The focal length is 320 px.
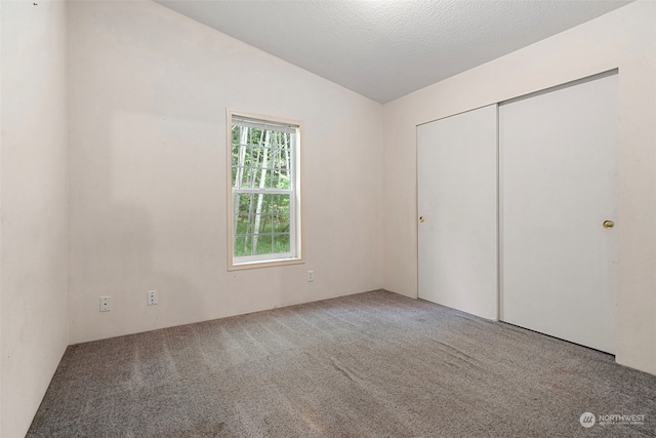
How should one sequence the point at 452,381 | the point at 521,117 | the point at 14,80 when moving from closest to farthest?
the point at 14,80, the point at 452,381, the point at 521,117

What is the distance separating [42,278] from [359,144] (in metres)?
3.38

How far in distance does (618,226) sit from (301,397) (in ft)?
7.87

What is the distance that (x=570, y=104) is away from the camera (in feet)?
8.36

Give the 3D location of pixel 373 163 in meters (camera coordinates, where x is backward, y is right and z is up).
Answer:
(-4.34, 0.61, 0.74)

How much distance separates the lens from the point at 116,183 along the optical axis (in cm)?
277

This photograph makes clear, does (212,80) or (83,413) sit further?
(212,80)

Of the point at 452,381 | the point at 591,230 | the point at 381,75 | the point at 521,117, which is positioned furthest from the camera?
the point at 381,75

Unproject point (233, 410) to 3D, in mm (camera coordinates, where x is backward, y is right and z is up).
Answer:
(-1751, -513, -1038)

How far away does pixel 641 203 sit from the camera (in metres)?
2.12

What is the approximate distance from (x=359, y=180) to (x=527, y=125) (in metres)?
1.95

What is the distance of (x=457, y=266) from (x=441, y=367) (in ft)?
4.85

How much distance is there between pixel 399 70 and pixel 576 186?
199cm

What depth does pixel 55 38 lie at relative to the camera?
2.20 metres

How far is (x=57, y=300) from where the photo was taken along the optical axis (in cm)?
228

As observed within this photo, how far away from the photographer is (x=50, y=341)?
205 centimetres

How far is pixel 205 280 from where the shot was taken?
3.17 meters

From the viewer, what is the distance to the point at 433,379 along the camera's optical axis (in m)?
2.06

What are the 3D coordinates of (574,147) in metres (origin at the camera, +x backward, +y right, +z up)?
(-2.53, 1.93, 0.56)

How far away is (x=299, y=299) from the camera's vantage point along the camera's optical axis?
375 centimetres

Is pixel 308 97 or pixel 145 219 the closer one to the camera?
pixel 145 219

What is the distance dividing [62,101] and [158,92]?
2.43ft

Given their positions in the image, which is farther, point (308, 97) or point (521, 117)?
point (308, 97)
